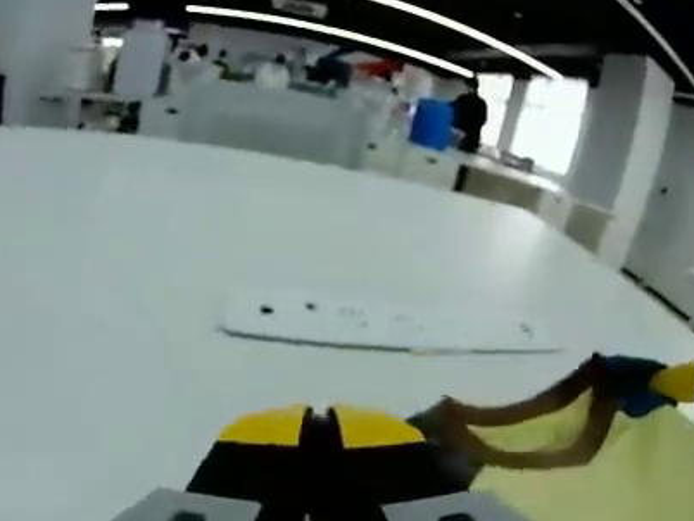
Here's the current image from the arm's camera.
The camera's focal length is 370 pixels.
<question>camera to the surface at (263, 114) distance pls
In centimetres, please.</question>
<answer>Its depth is about 88.9 centimetres.</answer>
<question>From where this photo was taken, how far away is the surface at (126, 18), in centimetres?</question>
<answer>It's 387.8 centimetres away.</answer>
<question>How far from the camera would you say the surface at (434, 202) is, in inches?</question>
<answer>About 27.2 inches from the camera.</answer>
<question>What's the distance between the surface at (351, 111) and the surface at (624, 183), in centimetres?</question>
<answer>Straight line: 348.5 centimetres.</answer>
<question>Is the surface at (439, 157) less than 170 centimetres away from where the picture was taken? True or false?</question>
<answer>False</answer>
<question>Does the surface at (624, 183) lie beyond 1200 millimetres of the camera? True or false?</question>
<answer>True</answer>
